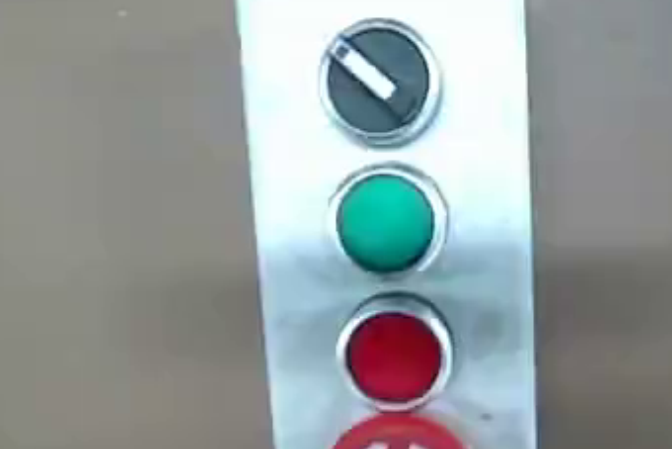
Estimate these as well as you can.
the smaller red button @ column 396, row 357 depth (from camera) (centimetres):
18.8
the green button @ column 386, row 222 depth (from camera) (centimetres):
18.5
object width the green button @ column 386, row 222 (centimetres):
2.3
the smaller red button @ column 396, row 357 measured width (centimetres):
2.4
